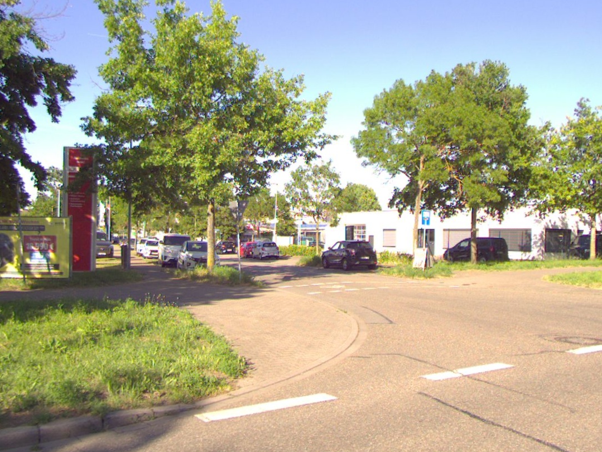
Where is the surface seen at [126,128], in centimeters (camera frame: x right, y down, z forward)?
(-596, -320, 1837)

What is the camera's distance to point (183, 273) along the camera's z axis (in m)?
19.8

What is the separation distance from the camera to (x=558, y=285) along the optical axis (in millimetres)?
19450

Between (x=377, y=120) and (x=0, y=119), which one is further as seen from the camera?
(x=377, y=120)

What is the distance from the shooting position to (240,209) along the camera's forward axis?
19.6 meters

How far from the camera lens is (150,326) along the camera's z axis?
27.2ft

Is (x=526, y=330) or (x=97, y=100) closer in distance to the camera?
(x=526, y=330)

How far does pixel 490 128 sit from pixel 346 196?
13.6m

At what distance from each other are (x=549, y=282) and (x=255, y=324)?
1420 centimetres

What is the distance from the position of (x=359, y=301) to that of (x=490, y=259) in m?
17.2

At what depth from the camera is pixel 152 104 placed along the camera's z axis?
1790 centimetres

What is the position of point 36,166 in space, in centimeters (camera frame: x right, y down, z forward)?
(-732, -157, 1464)

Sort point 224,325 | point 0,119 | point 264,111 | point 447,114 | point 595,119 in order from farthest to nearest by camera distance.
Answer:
1. point 595,119
2. point 447,114
3. point 264,111
4. point 0,119
5. point 224,325

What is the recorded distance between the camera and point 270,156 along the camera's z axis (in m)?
21.8

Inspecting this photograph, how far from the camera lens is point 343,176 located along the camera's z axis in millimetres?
36015

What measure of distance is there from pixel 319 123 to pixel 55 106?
32.3 ft

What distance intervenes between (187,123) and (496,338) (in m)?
12.9

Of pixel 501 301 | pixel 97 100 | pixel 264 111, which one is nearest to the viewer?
pixel 501 301

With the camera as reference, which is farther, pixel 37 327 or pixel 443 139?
pixel 443 139

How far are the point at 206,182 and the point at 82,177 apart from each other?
6.71 m

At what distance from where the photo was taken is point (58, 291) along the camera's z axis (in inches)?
522

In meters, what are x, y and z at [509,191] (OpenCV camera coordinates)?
(11.41, -1.83, 31.53)

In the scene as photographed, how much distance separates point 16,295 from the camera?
11.5 m
